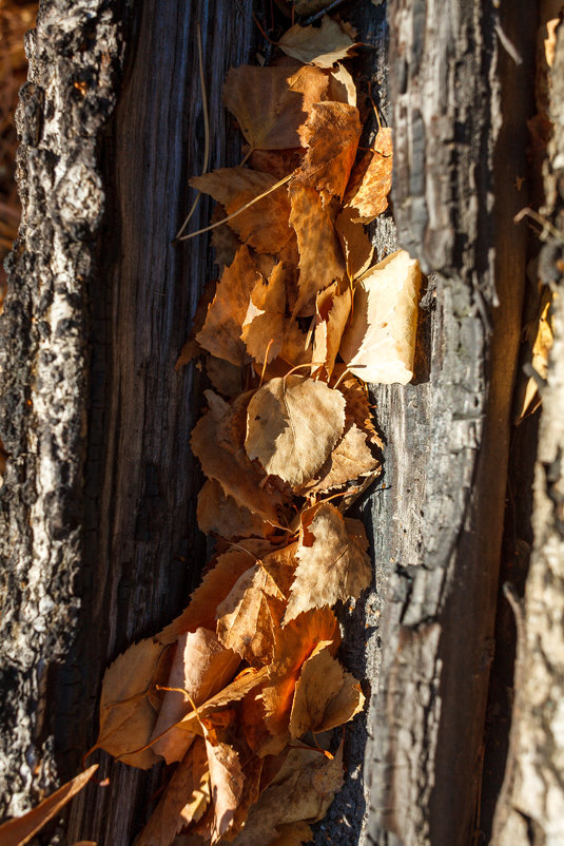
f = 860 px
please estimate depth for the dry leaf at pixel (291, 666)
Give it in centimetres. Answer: The camera is 36.9 centimetres from the dry leaf at pixel (291, 666).
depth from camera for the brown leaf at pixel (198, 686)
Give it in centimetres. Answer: About 36.3 centimetres from the camera.
